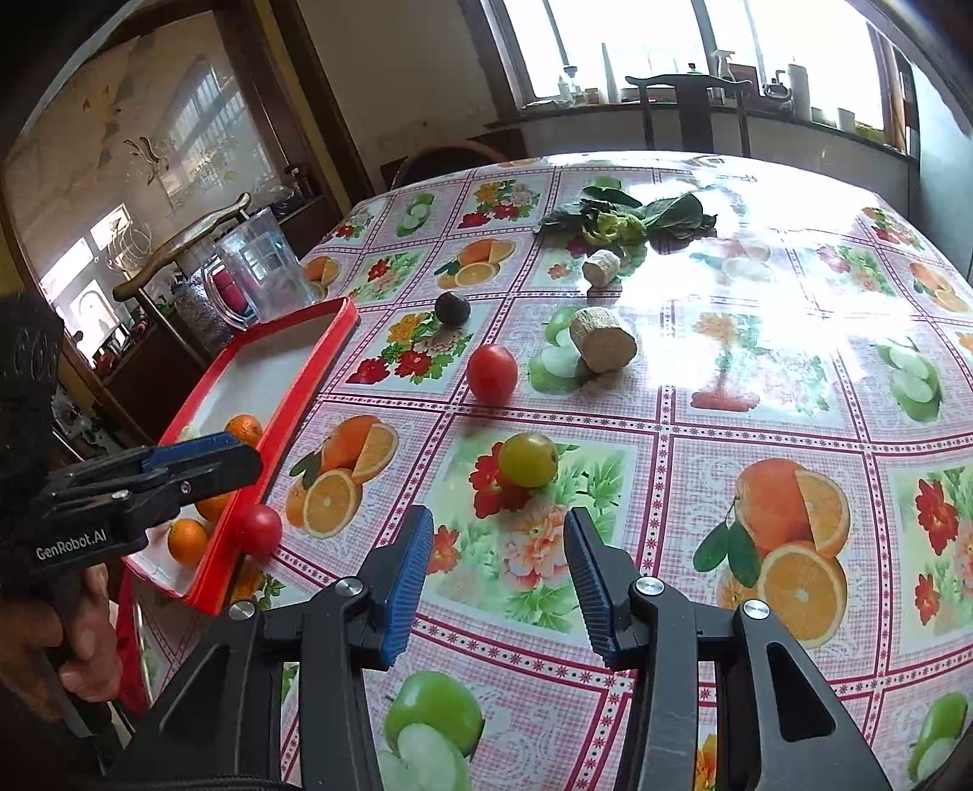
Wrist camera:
The tray located at x=272, y=369 stays where it is. Does the small red fruit located at x=491, y=369 need to be moved left or right to reach it?
Left.
camera-relative depth of the green fruit located at x=433, y=698 versus the small red fruit located at x=491, y=369: farther or closer?
Closer.
The small red fruit located at x=491, y=369 remains still. In the picture, must the green fruit located at x=433, y=698 travel down or up to get to it?
Up.
